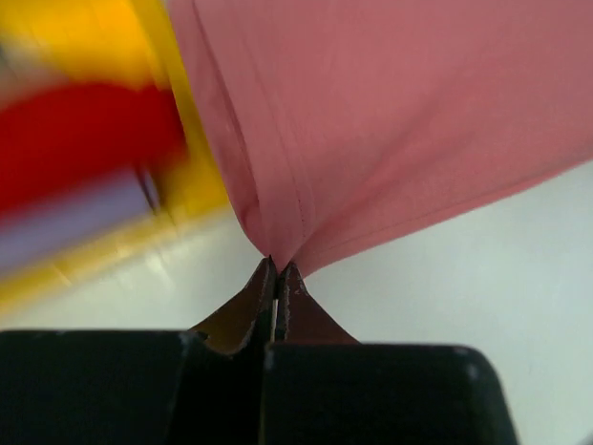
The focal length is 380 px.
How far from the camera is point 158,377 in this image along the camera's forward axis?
0.032m

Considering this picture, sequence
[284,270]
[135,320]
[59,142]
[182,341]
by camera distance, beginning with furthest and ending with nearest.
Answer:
[135,320]
[59,142]
[284,270]
[182,341]

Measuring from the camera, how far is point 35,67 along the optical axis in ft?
1.088

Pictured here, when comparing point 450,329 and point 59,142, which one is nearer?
point 59,142

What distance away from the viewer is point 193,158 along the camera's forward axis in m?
0.336

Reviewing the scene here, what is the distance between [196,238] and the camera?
351mm

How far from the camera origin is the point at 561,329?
42.7cm

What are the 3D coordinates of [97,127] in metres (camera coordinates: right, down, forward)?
(-0.142, -0.068, 0.265)

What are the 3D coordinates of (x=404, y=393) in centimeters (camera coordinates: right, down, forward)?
(0.9, 1.4, 3.1)

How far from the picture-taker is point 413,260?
1.297 ft

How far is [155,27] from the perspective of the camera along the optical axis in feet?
1.058

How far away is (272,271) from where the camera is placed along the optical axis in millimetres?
127

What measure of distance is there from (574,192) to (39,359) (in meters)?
0.554

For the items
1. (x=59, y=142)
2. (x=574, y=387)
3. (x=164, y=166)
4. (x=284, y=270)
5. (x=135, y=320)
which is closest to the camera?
(x=284, y=270)

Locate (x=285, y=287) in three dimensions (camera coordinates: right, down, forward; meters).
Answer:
(-0.003, 0.019, 0.111)

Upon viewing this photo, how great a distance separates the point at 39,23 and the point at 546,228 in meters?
0.566

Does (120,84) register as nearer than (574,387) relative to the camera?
Yes

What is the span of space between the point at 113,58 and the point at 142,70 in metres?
0.034

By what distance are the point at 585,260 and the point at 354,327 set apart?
301 millimetres

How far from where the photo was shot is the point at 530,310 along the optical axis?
0.419 metres

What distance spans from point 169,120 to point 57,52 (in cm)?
16.2

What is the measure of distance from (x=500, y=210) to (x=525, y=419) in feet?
0.766

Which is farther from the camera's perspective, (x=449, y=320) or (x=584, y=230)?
(x=584, y=230)
